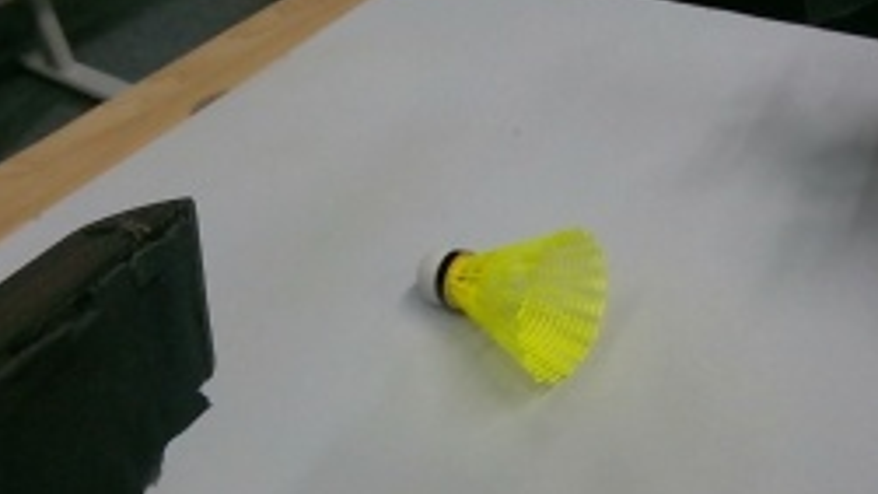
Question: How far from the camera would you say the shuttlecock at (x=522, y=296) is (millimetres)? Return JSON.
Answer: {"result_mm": 319}

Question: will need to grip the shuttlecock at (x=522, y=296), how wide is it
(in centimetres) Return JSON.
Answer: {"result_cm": 6.2}

